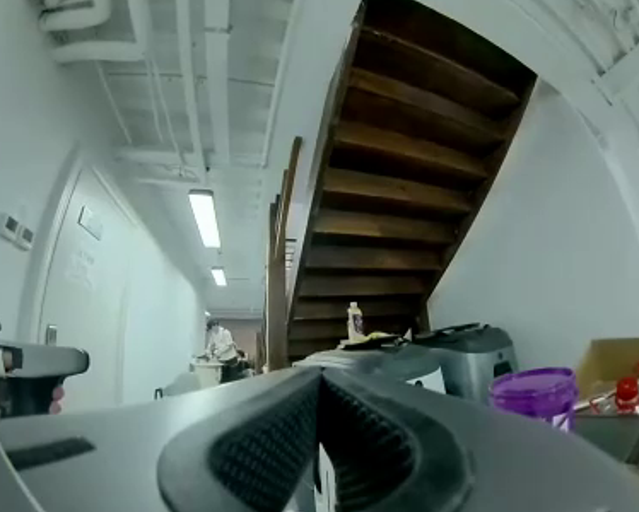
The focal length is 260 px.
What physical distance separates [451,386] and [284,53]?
196.3 centimetres

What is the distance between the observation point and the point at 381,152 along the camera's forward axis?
135.3 cm

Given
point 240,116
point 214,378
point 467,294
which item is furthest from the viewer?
point 214,378

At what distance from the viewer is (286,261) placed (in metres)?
2.275

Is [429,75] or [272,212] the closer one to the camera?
[429,75]

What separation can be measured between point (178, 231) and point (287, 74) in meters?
2.974

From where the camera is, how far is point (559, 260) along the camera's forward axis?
119.4 centimetres

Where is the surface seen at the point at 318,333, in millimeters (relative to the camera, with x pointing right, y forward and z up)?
(-9, 2300, -706)

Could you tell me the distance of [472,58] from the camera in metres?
1.153

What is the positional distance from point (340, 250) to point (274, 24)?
1.463 metres

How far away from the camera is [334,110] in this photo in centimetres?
115.0

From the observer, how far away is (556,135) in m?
1.141

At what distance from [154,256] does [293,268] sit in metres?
1.801

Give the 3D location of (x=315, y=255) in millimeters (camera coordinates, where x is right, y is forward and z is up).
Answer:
(-30, 1771, 6)

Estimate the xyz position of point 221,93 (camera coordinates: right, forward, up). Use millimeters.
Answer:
(-532, 1195, 870)

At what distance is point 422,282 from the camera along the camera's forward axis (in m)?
2.269

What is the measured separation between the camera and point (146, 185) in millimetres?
2257

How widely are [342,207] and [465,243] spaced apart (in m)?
1.066

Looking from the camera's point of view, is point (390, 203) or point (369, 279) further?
point (369, 279)

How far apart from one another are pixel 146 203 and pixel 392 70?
247.8cm

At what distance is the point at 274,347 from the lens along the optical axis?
199.4 cm

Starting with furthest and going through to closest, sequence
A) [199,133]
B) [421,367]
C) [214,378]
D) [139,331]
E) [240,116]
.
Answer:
[214,378] > [139,331] > [240,116] > [199,133] > [421,367]
